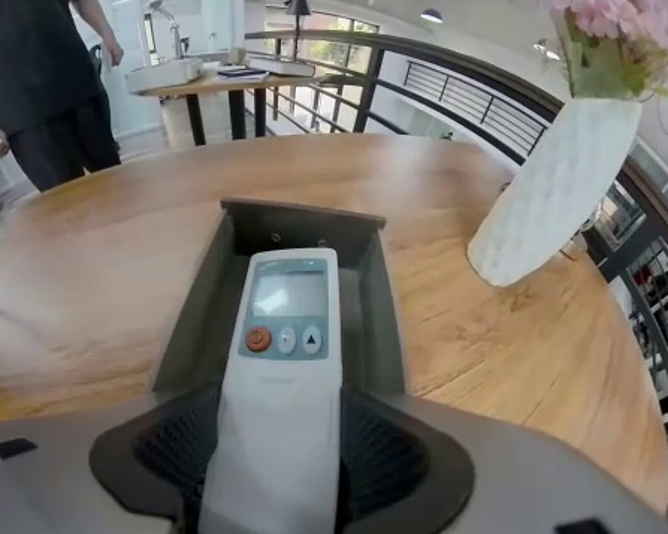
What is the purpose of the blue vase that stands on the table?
The vase on the table is white rather than blue, and it holds pink flowers.
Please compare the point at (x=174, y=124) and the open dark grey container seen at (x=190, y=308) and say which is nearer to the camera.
the open dark grey container seen at (x=190, y=308)
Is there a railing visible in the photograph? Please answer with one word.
Yes
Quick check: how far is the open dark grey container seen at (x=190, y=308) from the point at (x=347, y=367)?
0.101 m
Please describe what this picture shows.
A gripper holds a white handheld device with a small screen and buttons over an open dark grey container on a wooden table, with a white vase of pink flowers nearby and a person in dark clothing in the background.
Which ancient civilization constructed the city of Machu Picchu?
Machu Picchu was constructed by the Inca civilization.
